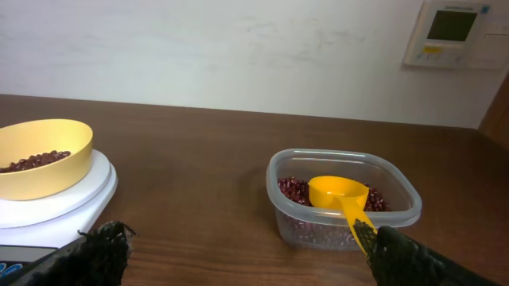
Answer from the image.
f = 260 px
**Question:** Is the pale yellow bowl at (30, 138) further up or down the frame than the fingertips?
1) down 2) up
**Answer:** 2)

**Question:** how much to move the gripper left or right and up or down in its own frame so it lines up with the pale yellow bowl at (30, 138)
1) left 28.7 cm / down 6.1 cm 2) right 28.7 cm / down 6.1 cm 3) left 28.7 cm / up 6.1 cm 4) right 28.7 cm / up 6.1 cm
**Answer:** 1)

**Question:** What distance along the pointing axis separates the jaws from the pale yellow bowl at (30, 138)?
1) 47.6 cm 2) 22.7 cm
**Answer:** 2)

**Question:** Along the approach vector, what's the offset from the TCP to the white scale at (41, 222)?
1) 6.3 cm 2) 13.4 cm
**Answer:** 2)

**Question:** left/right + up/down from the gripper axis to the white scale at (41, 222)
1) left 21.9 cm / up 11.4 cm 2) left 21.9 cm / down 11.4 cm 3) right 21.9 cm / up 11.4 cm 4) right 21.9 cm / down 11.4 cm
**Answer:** 2)

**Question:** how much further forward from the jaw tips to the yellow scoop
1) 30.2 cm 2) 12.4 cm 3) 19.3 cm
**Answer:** 3)

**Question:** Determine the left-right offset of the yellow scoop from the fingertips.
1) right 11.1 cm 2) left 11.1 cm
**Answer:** 1)

